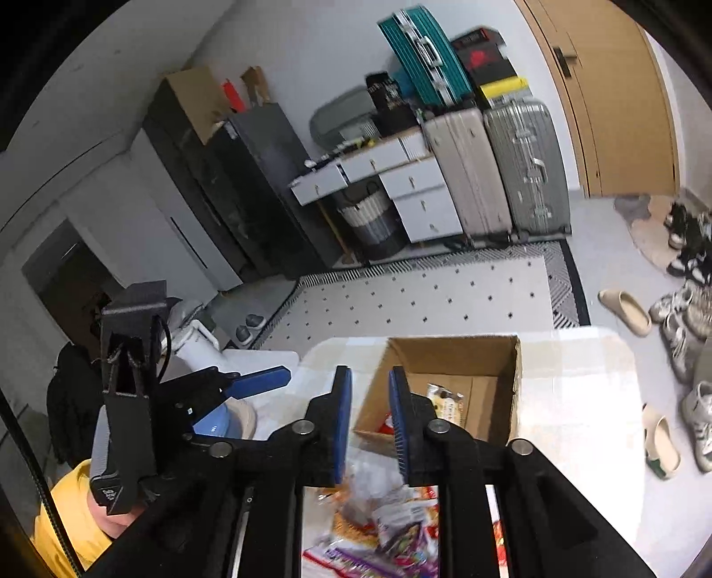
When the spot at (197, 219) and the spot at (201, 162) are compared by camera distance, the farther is the spot at (197, 219).
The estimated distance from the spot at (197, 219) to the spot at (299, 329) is 207 cm.
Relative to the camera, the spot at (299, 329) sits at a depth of 185 cm.
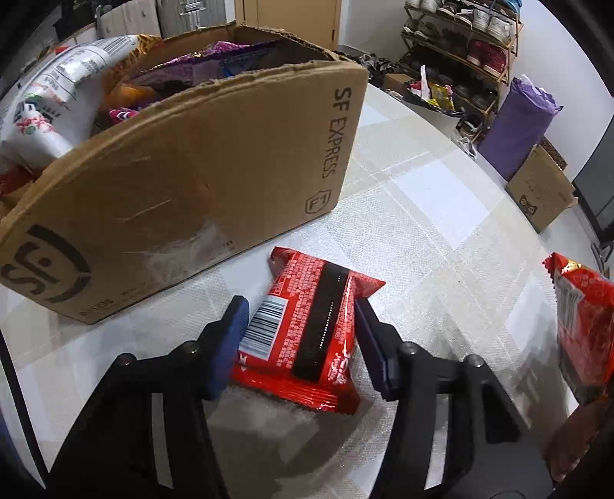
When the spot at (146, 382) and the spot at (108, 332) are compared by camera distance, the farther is the spot at (108, 332).
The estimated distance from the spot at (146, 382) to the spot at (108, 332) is 13 cm.
